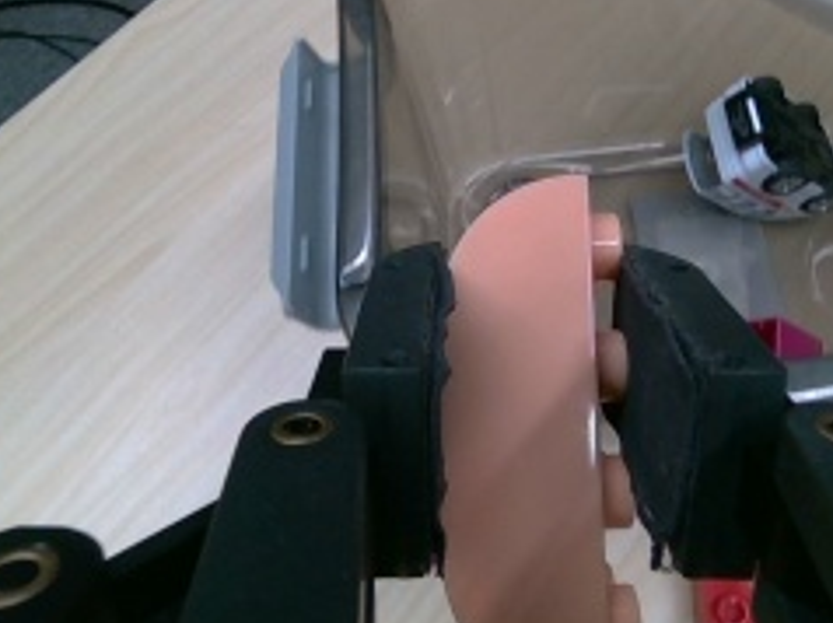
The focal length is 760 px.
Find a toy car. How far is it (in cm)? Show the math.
Position in the image: (768, 148)
Edges: (764, 78), (764, 218)
Size in pixels = 218 - 78 = 140 px
True size ≈ 5.2 cm
Depth = focal length * true size / size in pixels = 760 * 5.2 / 140 = 28.2 cm
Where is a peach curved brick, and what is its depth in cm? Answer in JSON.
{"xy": [533, 449], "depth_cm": 9.6}
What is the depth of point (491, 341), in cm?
10.4
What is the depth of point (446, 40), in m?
0.26
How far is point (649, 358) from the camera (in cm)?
8.9
